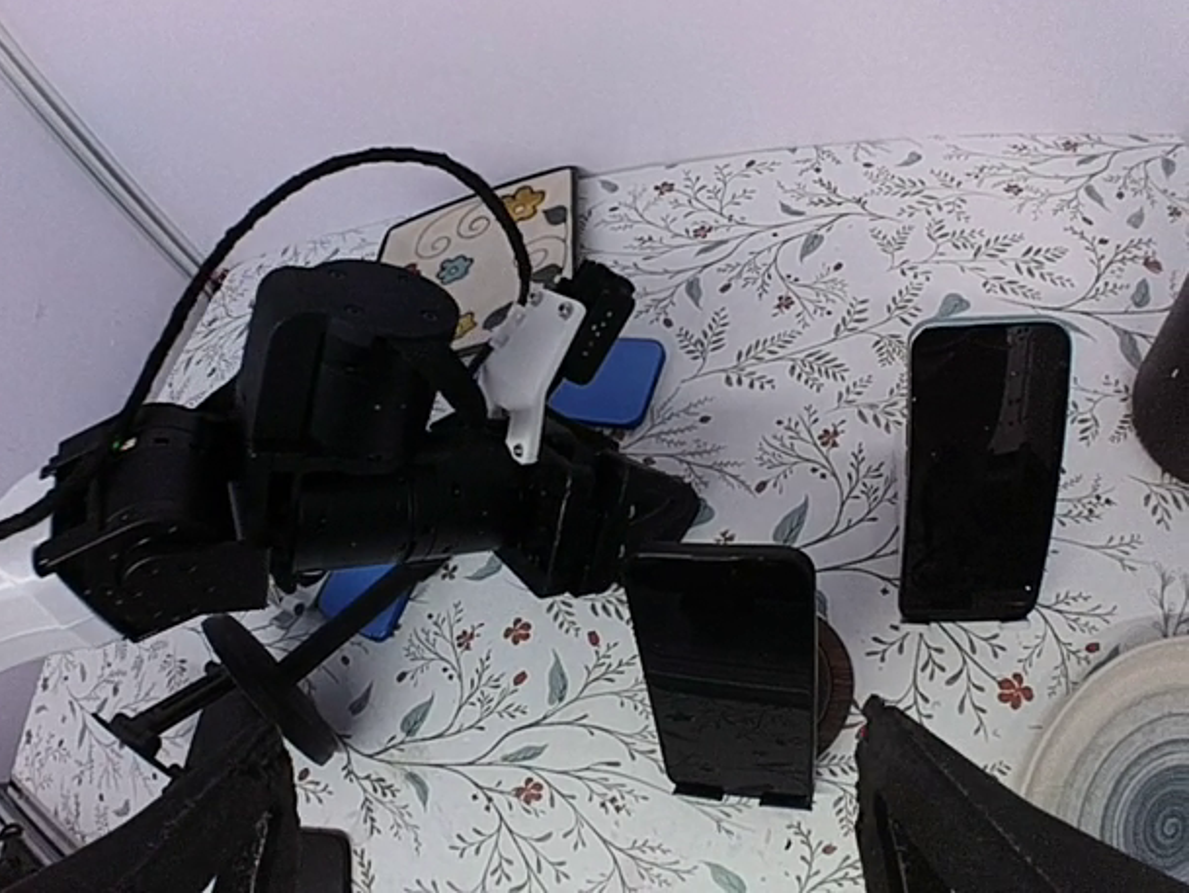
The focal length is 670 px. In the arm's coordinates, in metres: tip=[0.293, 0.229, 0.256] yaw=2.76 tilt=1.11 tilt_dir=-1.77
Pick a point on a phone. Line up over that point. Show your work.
Phone: pixel (990, 380)
Spot straight below the gripper: (757, 808)
Gap right in the picture ~ 0.132 m
Gap up in the picture ~ 0.131 m
Picture right, in the arm's axes = (cos(yaw), sin(yaw)) = (cos(2.76), sin(2.76)) = (-0.928, 0.372)
Picture up, in the arm's axes = (-sin(yaw), cos(yaw)) = (-0.372, -0.928)
Move = gap right * picture right + gap up * picture up = 0.132 * (-0.928, 0.372) + 0.131 * (-0.372, -0.928) = (-0.171, -0.072) m
New position = tip + move = (0.293, 0.229) + (-0.171, -0.072) = (0.122, 0.157) m
Distance to move = sqrt((-0.171)**2 + (-0.072)**2) = 0.186 m
Lined up already (within 0.02 m)? 0.186 >= 0.02, so no
